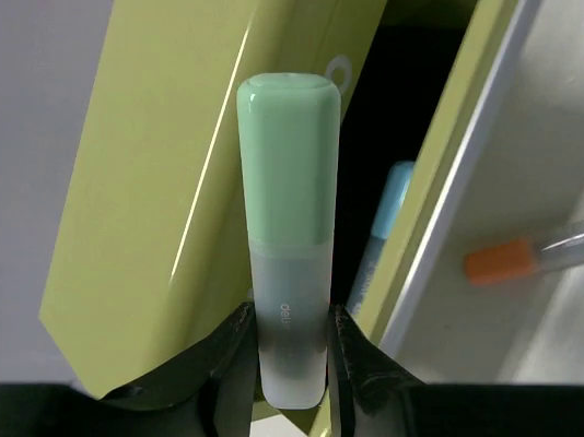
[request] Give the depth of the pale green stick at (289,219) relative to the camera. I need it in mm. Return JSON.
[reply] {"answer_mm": 112}
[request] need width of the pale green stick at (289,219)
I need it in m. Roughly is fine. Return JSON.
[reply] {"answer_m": 0.02}
